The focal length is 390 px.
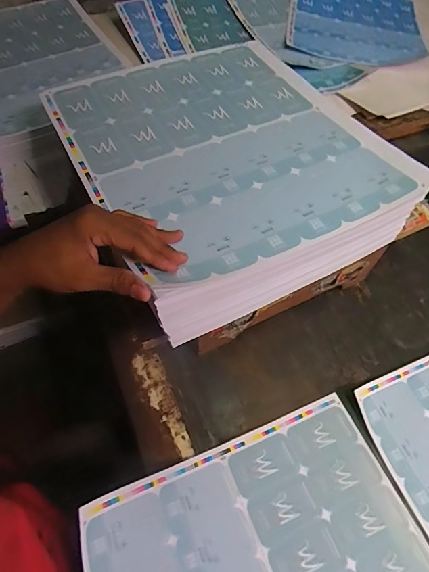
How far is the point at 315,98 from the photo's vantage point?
1.887ft

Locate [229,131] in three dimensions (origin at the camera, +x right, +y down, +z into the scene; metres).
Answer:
(0.020, -0.210, 0.515)

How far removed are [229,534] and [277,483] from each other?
89 mm

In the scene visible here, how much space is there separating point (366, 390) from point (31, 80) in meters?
0.803

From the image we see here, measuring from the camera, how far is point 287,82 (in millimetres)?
578

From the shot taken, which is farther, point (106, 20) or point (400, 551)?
point (106, 20)

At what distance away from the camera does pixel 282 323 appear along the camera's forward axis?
64.6 cm

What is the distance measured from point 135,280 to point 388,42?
0.979m

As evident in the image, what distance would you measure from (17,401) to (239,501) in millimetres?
932

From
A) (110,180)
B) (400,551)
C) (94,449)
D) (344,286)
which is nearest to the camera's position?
(110,180)

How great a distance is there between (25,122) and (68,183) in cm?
14.4

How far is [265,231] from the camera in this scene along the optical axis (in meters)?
0.418

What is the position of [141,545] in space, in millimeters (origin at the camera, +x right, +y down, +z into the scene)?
(-83, 288, 447)

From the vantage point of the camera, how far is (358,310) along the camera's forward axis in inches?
26.79

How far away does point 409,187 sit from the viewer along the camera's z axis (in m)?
0.451

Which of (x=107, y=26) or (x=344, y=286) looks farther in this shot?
(x=107, y=26)

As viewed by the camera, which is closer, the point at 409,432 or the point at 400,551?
the point at 400,551

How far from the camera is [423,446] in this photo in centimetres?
57.7

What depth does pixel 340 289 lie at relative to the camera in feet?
2.281

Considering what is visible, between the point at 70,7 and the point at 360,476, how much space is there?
108.5 cm

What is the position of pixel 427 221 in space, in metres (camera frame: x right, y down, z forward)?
(0.333, -0.103, 0.618)

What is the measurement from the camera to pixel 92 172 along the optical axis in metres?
0.460

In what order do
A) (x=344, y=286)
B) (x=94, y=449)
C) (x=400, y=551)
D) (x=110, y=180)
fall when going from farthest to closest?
(x=344, y=286), (x=94, y=449), (x=400, y=551), (x=110, y=180)
